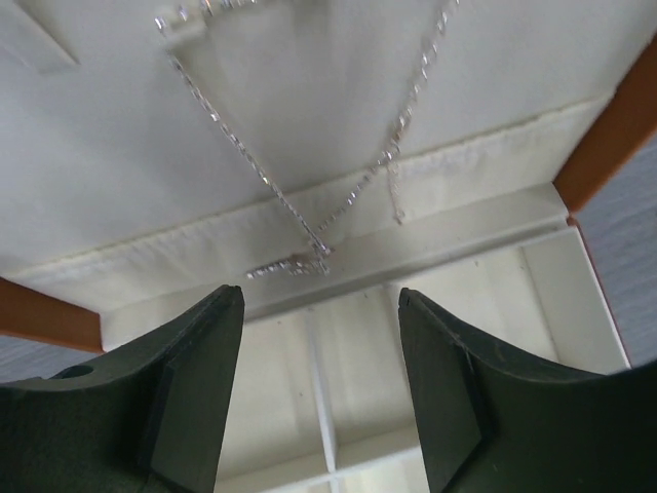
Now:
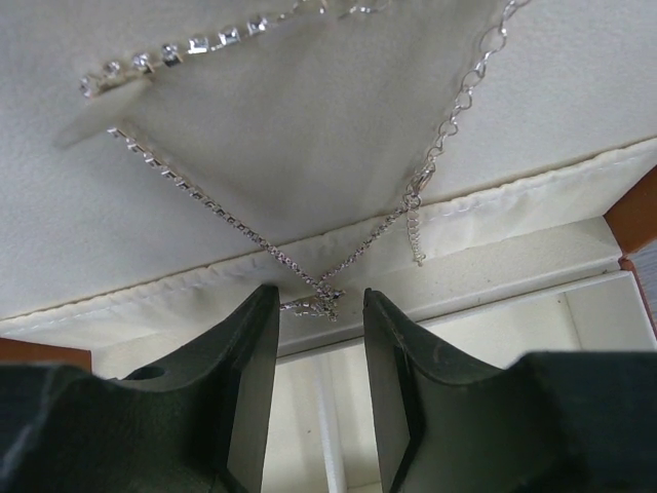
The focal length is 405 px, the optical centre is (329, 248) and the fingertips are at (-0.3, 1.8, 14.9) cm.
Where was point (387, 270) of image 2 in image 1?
[371, 228]
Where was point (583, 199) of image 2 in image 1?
[532, 161]
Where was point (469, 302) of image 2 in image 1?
[442, 258]
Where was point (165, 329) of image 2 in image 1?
[173, 288]
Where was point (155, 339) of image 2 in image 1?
[160, 302]
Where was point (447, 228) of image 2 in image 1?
[421, 183]
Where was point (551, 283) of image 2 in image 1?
[511, 239]
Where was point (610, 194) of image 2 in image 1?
[554, 157]
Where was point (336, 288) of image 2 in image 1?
[327, 244]
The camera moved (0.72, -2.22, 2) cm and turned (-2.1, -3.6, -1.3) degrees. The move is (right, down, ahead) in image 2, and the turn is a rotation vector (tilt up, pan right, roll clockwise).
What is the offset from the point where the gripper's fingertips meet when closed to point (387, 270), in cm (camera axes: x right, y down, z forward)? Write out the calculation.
Match in image 1: (371, 228)
Lens distortion: small
With the camera's turn undone = (371, 228) rotated by (2.1, 3.6, 1.3) degrees = (398, 214)
Shift in y = 214 - 270 = -56 px
Pixels from centre = 214 - 248 = -34 px
Depth = (focal length * move down - pixels from centre * move ahead) / shift = (405 * (-2.22) - (-34) * 2) / (-56) = (-899.1 - (-68)) / (-56) = -831.1 / (-56) = 14.8 cm
Right of the camera = (x - centre x) * depth / focal length = (387 - 329) * 14.8 / 405 = 2.1 cm
Down from the camera = (y - centre y) * depth / focal length = (270 - 248) * 14.8 / 405 = 0.8 cm
Offset = (right, down, depth) - fingertips = (2.1, 0.8, 14.8) - (-0.3, 1.8, 14.9) = (2.4, -1.0, -0.1) cm
Between the fingers? maybe
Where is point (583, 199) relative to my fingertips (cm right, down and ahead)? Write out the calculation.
Match in image 1: (532, 161)
Lens distortion: small
With the camera's turn undone = (532, 161) rotated by (2.1, 3.6, 1.3) degrees = (569, 147)
Shift in y = 147 - 199 = -52 px
Pixels from centre = 147 - 248 = -101 px
Depth = (focal length * move down - pixels from centre * move ahead) / shift = (405 * (-2.22) - (-101) * 2) / (-52) = (-899.1 - (-202)) / (-52) = -697.1 / (-52) = 13.4 cm
Right of the camera = (x - centre x) * depth / focal length = (583 - 329) * 13.4 / 405 = 8.4 cm
Down from the camera = (y - centre y) * depth / focal length = (199 - 248) * 13.4 / 405 = -1.6 cm
Offset = (right, down, depth) - fingertips = (8.4, -1.6, 13.4) - (-0.3, 1.8, 14.9) = (8.7, -3.4, -1.5) cm
Between the fingers? no
